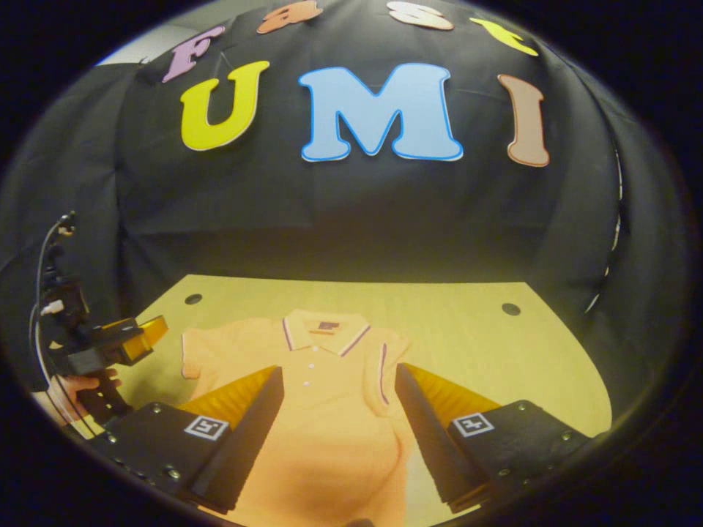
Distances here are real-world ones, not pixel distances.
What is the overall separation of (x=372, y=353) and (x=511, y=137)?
2.027 feet

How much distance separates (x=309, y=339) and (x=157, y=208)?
2.173ft

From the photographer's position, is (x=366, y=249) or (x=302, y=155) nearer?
(x=302, y=155)

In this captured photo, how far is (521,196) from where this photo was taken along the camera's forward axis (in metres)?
0.45

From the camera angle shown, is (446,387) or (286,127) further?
(286,127)

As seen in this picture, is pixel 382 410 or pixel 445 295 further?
pixel 445 295

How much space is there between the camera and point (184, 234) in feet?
1.90

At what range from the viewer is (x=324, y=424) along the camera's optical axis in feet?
0.81

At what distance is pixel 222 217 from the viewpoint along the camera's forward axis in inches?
21.67

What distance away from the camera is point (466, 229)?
1.705 feet

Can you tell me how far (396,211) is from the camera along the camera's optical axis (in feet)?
1.69

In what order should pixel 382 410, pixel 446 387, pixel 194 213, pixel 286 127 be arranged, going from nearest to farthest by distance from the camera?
1. pixel 446 387
2. pixel 382 410
3. pixel 286 127
4. pixel 194 213

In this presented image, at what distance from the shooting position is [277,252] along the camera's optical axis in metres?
0.60

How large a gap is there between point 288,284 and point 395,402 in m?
0.45

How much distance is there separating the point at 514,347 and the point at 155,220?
1047 millimetres

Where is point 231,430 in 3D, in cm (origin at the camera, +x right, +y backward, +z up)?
(-4.8, -6.1, -7.6)

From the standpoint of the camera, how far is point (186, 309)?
1.569 ft

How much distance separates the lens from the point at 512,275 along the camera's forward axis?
1.898 ft

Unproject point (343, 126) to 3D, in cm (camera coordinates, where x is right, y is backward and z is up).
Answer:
(-1.2, -42.7, 33.6)

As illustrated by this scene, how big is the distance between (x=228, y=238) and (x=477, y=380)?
689 mm

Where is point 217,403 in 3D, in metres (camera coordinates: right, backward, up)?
(-0.066, -0.082, -0.079)

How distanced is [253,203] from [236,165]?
125mm

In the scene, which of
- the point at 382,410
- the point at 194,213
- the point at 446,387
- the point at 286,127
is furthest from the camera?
the point at 194,213
